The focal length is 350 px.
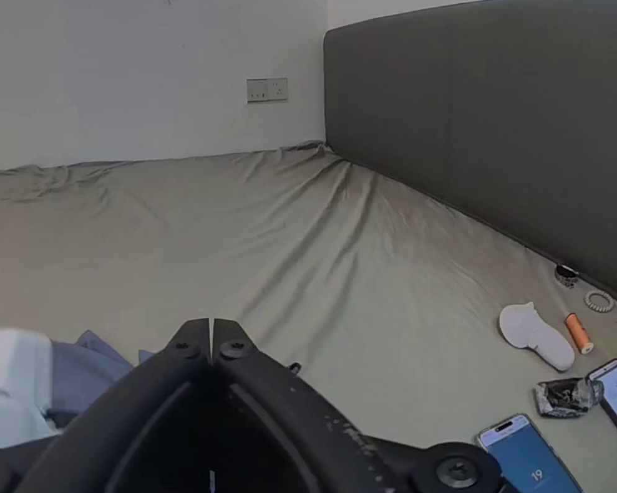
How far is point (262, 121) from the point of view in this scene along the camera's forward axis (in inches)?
54.04

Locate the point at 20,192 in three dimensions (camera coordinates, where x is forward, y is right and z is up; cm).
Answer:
(85.6, -90.4, 13.3)

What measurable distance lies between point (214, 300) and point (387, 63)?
849 millimetres

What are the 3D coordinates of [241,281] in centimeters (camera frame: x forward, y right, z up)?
(58.1, -10.9, -5.9)

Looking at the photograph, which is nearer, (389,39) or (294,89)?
(389,39)

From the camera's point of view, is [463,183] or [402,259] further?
[463,183]

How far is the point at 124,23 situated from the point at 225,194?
2.605 feet

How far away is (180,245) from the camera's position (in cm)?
67.1

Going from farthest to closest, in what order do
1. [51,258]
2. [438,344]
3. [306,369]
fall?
[51,258] > [438,344] > [306,369]

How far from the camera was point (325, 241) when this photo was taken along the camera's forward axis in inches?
28.14

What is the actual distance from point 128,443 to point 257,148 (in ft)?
4.725

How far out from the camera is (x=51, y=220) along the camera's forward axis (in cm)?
70.5

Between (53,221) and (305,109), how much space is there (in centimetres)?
108.6

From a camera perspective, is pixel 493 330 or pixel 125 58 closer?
pixel 493 330

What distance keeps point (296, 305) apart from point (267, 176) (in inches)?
25.81

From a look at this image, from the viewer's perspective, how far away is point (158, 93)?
45.65 inches

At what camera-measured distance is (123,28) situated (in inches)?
39.02

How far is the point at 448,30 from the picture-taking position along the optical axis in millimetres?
706

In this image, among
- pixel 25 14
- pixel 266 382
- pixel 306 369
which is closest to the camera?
pixel 266 382

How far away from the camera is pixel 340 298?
0.554 meters

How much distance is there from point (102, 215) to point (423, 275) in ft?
2.393

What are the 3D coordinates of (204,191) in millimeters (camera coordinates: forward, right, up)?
(957, -289, 151)

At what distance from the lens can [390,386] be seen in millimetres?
404
